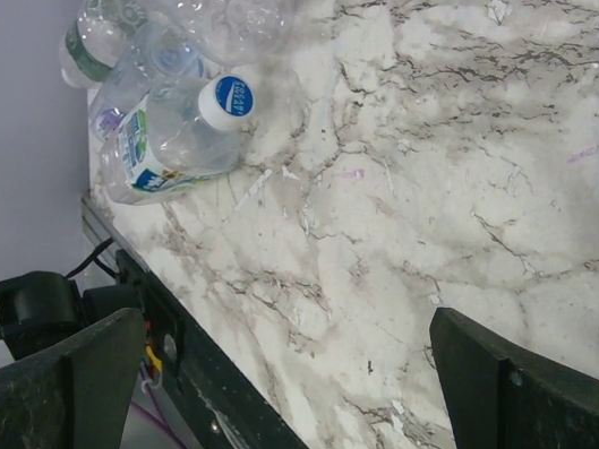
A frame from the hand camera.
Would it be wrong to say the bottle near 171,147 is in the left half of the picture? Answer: No
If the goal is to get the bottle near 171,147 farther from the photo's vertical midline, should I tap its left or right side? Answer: Right
